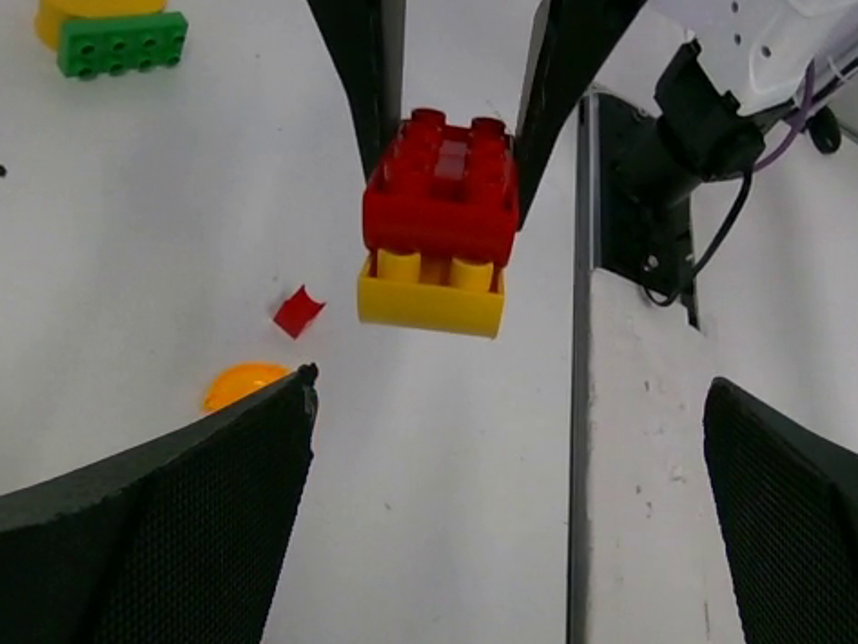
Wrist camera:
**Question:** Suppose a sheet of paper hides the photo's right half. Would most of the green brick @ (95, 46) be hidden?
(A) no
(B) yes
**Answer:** (A) no

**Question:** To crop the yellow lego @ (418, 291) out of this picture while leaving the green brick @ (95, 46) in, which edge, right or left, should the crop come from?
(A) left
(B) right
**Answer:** (B) right

